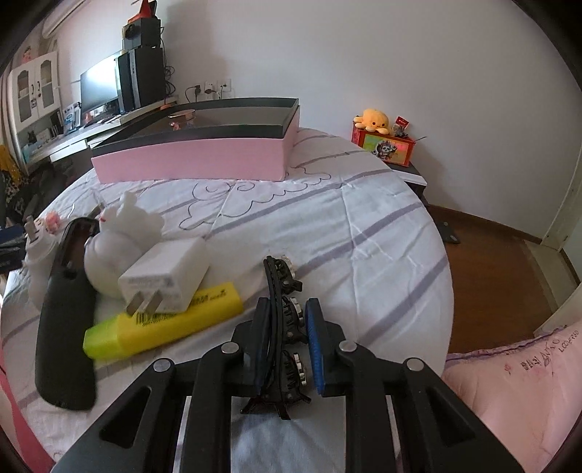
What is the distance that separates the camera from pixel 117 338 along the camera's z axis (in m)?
0.09

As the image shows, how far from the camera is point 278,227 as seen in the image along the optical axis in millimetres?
166

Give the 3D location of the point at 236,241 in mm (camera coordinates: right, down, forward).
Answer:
(-34, -5, 155)

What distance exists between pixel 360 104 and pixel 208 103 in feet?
3.37

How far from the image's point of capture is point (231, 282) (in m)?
0.12

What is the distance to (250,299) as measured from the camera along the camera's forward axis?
0.400 ft

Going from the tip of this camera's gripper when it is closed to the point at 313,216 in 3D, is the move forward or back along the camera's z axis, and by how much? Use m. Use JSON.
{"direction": "forward", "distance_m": 0.048}

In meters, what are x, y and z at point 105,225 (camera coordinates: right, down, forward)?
(-0.121, -0.016, 0.114)

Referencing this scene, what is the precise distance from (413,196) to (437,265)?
0.344 ft

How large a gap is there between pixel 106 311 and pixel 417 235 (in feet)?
0.79

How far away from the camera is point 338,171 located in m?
0.24

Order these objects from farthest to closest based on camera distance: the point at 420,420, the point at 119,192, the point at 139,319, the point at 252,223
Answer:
the point at 119,192 → the point at 252,223 → the point at 139,319 → the point at 420,420

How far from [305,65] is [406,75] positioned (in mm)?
576

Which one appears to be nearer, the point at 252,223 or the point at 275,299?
the point at 275,299

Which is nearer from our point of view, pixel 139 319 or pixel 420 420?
pixel 420 420

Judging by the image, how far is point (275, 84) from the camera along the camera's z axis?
1.00 metres

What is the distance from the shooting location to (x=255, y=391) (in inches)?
2.38

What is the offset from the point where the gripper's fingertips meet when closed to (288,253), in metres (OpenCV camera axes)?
(0.001, -0.034, 0.018)

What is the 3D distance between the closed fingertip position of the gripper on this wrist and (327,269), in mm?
36

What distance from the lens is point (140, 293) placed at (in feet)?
0.31

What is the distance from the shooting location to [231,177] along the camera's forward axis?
224 millimetres

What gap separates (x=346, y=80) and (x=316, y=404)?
4.414ft

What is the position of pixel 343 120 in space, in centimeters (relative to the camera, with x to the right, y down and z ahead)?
(32.8, -74.1, 111.2)

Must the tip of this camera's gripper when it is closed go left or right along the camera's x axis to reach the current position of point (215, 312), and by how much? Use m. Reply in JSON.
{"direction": "left", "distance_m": 0.038}

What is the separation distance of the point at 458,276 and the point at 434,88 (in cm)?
113.2

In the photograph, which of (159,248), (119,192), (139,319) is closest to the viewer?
(139,319)

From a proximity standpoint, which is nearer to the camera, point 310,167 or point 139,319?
point 139,319
